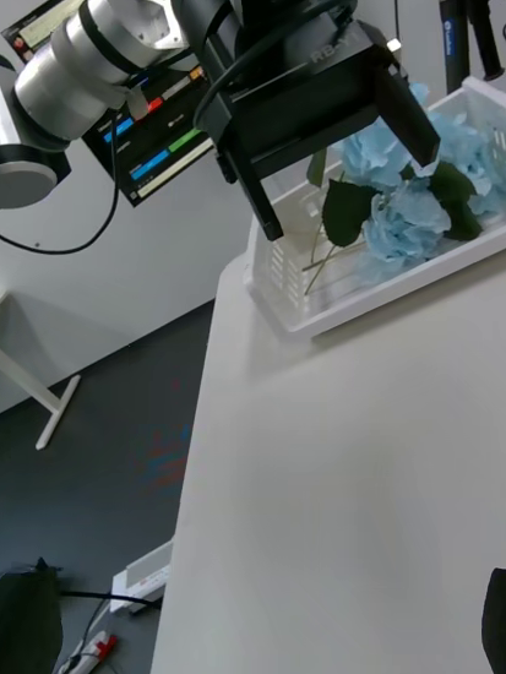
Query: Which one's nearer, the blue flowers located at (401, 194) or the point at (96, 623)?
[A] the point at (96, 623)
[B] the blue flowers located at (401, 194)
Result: B
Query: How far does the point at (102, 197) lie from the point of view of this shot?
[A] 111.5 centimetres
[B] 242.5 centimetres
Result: B
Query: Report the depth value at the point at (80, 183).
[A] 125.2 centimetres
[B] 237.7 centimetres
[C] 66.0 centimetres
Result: B
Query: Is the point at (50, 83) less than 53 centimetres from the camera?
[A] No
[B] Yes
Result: B
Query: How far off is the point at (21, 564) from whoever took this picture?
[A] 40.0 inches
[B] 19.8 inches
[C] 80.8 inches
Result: C
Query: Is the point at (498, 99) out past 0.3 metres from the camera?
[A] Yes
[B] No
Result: A
